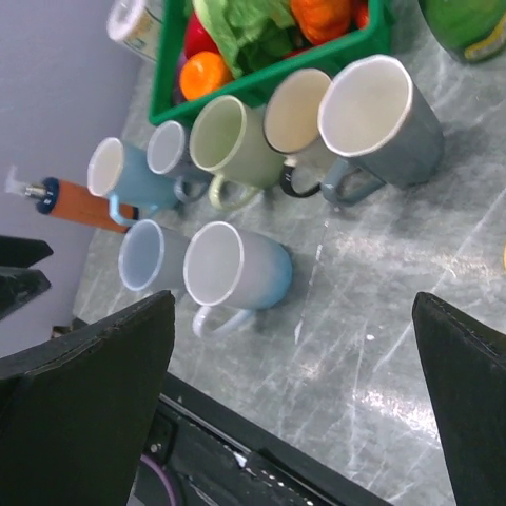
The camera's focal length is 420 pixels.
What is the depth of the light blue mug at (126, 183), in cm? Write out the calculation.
True span ≈ 11.3 cm
Opposite edges: (95, 152), (155, 212)
Span in the image = √((155 − 95)² + (212 − 152)²) = 85 px
Distance from the camera = focal length × true span / span in the image = 420 × 11.3 / 85 = 55.8 cm
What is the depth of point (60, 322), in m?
0.761
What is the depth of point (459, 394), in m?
0.105
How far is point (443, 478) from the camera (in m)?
0.342
